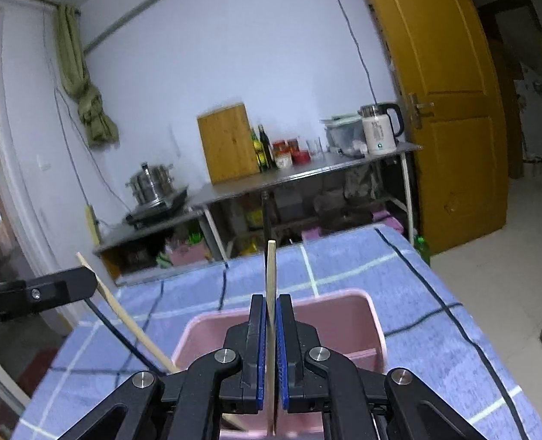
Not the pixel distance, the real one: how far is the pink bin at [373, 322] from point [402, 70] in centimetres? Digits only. 140.1
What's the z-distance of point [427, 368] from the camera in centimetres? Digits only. 21.5
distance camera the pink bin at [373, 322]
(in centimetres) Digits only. 15.4
